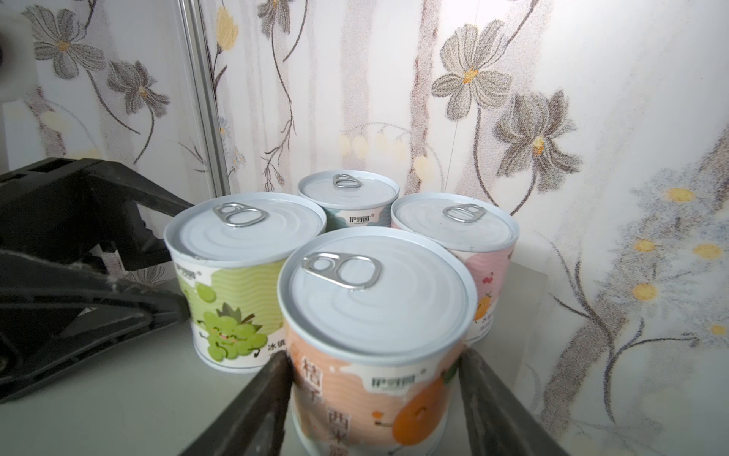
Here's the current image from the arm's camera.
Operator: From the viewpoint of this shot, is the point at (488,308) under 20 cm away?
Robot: yes
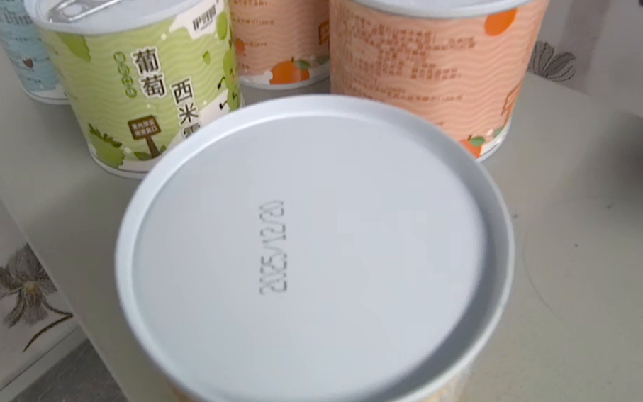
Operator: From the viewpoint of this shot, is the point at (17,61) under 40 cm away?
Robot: yes
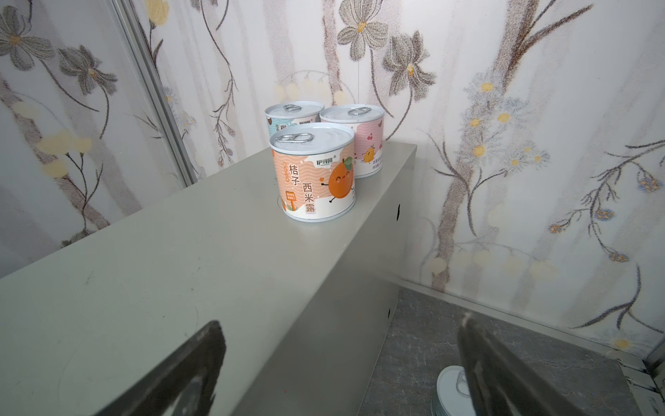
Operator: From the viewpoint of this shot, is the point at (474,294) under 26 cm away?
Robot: no
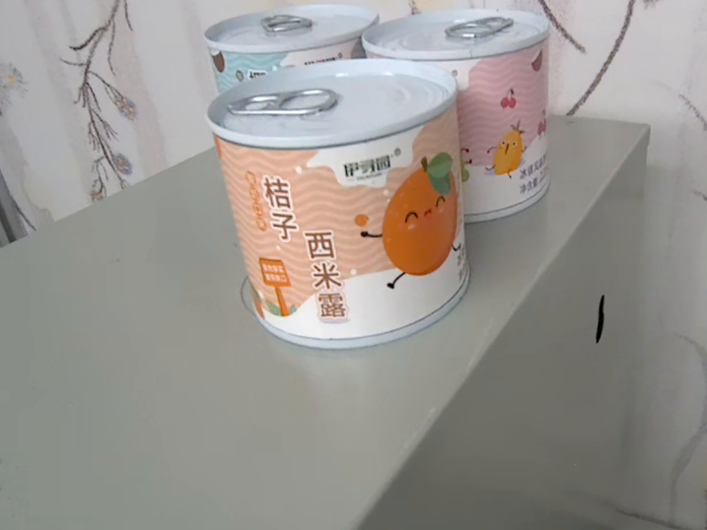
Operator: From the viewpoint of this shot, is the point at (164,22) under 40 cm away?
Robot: no
